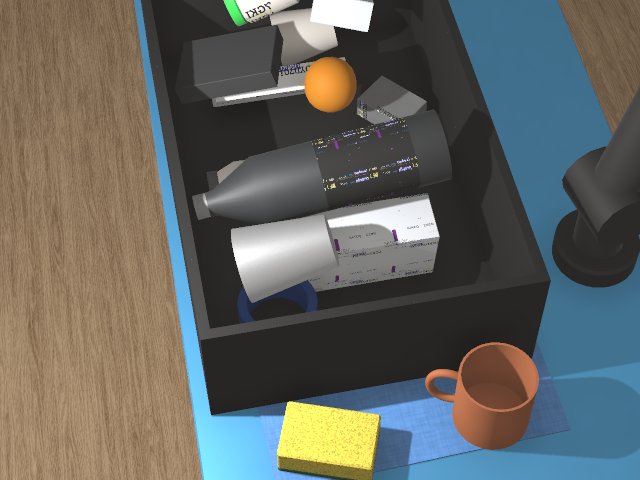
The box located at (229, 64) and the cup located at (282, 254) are 0.3 metres apart.
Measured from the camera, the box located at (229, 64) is 1.8 metres away.
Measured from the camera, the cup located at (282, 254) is 1.6 metres away.
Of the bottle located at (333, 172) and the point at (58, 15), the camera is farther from the point at (58, 15).
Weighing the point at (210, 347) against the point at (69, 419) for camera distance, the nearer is the point at (210, 347).
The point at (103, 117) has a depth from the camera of 2.7 metres.
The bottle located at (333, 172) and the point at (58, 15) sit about 1.5 metres from each other.
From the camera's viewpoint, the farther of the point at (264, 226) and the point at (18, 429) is the point at (18, 429).
